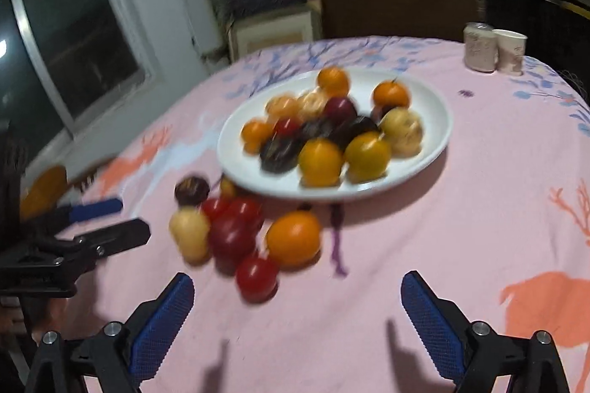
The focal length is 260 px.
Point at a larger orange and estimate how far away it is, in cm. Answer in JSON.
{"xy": [293, 238], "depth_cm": 17.3}
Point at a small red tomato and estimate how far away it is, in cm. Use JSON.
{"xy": [255, 274], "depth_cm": 16.3}
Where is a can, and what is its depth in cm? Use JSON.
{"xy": [478, 35], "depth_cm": 30.4}
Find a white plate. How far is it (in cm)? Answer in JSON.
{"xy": [440, 130], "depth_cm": 21.2}
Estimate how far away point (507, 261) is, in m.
0.139
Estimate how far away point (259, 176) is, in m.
0.256
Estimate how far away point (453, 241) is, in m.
0.166
